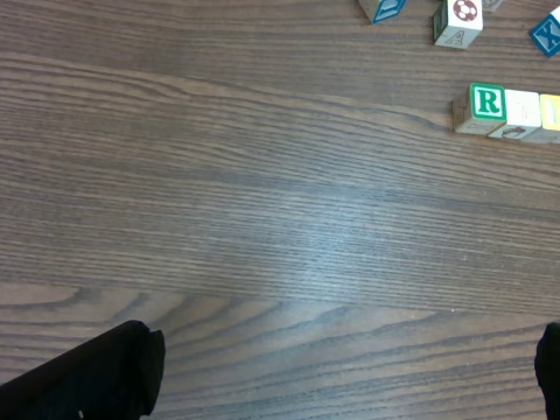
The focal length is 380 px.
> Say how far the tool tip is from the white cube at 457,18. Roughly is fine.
0.30 meters
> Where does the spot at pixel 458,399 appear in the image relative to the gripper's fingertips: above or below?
below
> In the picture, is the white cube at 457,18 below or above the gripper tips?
above
